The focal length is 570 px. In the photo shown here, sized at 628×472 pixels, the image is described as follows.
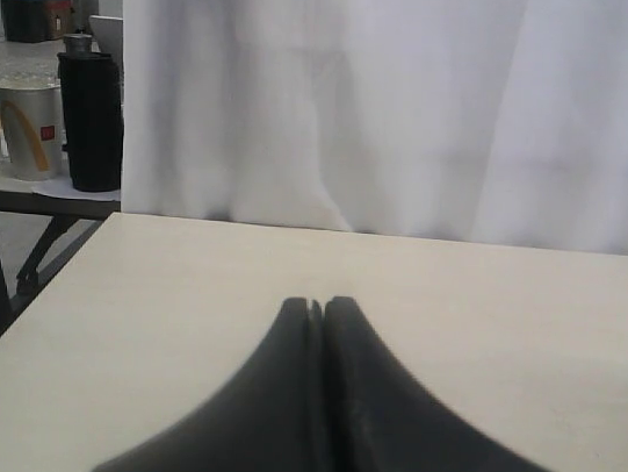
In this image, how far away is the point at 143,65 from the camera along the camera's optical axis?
2.049 feet

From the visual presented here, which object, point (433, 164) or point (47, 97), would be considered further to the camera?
point (47, 97)

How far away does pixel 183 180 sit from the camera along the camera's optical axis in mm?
690

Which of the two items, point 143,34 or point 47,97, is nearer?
point 143,34

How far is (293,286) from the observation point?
58.1cm

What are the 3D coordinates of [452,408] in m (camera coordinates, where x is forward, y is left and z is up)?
(0.435, -0.104, -0.129)

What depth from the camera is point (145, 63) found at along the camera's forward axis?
0.62 metres

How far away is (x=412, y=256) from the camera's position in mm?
664

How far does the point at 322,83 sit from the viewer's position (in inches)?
24.74

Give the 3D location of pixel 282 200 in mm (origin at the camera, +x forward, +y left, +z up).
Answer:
(698, 38, 43)

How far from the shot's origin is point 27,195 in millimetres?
786

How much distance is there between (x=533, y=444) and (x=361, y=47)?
0.42 metres

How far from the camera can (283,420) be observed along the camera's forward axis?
0.234 ft

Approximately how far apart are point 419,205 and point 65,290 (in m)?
0.40

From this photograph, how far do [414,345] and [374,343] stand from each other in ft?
1.38

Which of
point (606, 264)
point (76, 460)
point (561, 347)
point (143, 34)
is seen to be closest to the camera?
point (76, 460)

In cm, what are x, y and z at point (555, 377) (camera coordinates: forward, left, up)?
(48.1, -20.1, -11.7)

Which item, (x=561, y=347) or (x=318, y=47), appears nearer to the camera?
(x=561, y=347)

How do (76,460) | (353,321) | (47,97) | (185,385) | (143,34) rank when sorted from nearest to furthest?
1. (353,321)
2. (76,460)
3. (185,385)
4. (143,34)
5. (47,97)

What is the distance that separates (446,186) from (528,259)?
13.1 centimetres

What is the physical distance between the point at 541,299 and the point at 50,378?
0.46 metres

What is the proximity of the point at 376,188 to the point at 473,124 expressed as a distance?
5.25 inches

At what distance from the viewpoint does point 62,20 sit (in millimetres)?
4268
